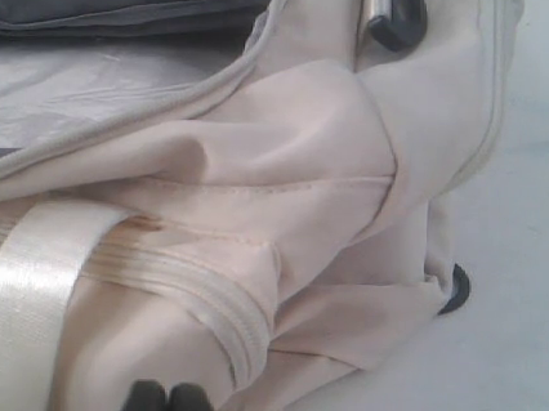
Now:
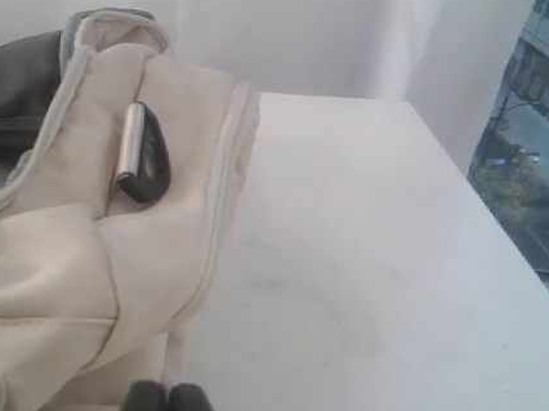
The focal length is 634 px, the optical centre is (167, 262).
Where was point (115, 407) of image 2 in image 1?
[380, 288]
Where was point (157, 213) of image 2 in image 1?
[422, 56]
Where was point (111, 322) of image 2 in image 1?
[388, 180]
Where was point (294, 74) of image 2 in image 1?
out of view
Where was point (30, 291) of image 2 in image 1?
[294, 153]
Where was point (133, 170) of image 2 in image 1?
[386, 13]
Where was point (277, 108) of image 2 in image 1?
out of view
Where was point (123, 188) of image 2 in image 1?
[374, 37]
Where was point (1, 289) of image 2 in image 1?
[263, 154]
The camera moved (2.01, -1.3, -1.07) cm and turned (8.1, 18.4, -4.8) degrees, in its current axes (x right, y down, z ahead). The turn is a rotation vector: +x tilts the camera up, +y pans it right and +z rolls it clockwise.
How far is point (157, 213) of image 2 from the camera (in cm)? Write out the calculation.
In image 1: (422, 56)
Lens distortion: small
With the camera's turn undone = (422, 56) rotated by (-8.1, -18.4, 4.8) degrees = (212, 174)
Disparity in x = 212 - 157 = 55 px
Pixels from centre = 212 - 167 = 45 px
Depth = (focal length × move right - pixels from centre × move ahead) / disparity = (634 × 2.01 - 45 × (-1.07)) / 55 = (1274.34 - (-48.15)) / 55 = 1322.49 / 55 = 24.0 cm
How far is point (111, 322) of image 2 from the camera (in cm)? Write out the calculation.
In image 1: (388, 180)
Lens distortion: small
With the camera's turn undone = (388, 180) rotated by (-8.1, -18.4, 4.8) degrees = (177, 282)
Disparity in x = 177 - 111 = 66 px
Pixels from centre = 177 - 167 = 10 px
Depth = (focal length × move right - pixels from centre × move ahead) / disparity = (634 × 2.01 - 10 × (-1.07)) / 66 = (1274.34 - (-10.7)) / 66 = 1285.04 / 66 = 19.5 cm
